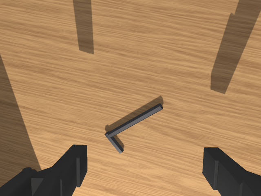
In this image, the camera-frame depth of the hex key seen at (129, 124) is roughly 200 millimetres.
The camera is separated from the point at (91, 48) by 185 millimetres.
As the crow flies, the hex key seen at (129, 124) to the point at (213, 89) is 80 millimetres.
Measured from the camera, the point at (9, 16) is 187 millimetres away.
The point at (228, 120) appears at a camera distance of 187 millimetres.
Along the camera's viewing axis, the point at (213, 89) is 179 millimetres out.
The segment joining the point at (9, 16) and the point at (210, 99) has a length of 188 millimetres.
